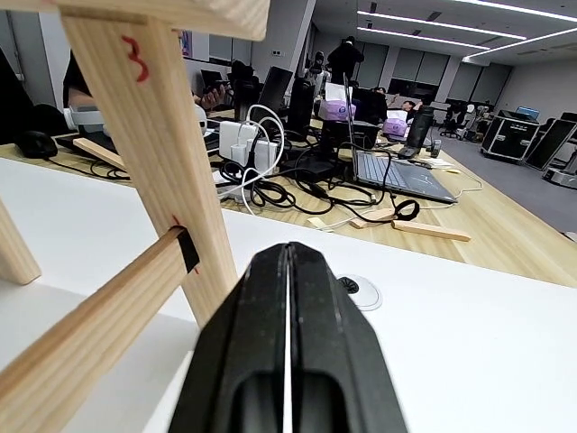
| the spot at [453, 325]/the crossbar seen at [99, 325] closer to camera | the crossbar seen at [99, 325] |
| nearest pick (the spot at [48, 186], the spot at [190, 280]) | the spot at [190, 280] |
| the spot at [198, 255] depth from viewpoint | 5.8 in |
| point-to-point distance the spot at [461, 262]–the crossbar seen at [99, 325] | 17.9 in |
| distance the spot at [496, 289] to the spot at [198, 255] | 15.0 in |
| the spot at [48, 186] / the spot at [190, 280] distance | 15.8 in |
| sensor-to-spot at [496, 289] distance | 13.8 in |
